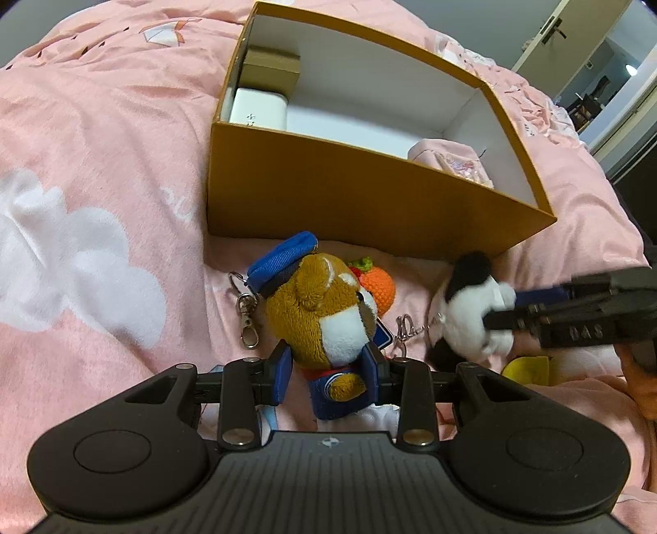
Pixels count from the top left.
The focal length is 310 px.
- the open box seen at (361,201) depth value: 0.208m
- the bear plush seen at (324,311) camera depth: 0.140m
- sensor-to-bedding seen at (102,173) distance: 0.135m
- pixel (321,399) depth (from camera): 0.139m
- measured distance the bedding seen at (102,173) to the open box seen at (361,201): 0.171m
